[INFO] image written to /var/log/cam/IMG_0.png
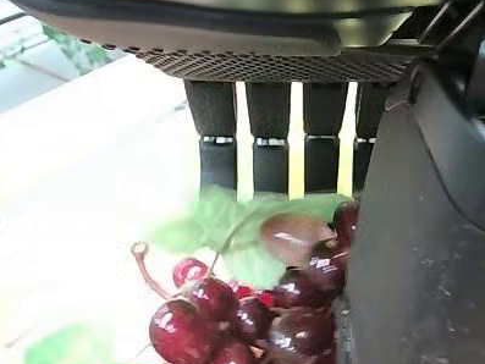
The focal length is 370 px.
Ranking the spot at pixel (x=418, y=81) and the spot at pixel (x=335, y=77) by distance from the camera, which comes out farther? The spot at pixel (x=335, y=77).
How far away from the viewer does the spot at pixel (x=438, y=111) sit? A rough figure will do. Approximately 54 mm.
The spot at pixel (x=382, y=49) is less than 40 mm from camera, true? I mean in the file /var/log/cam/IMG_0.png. No.
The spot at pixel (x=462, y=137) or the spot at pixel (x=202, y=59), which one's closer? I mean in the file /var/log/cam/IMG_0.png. The spot at pixel (x=462, y=137).
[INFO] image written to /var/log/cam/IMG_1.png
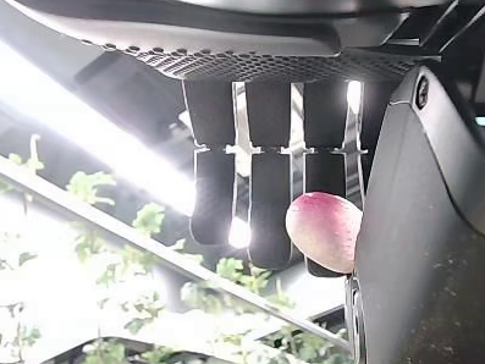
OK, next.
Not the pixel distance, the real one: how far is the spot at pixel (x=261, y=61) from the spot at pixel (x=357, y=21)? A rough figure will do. Approximately 30 mm.
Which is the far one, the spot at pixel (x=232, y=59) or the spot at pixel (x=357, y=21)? The spot at pixel (x=232, y=59).
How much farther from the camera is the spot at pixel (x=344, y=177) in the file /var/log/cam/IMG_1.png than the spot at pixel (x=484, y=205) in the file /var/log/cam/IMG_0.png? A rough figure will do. 100 mm.
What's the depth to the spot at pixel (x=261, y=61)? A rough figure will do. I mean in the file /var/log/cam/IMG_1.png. Approximately 81 mm.
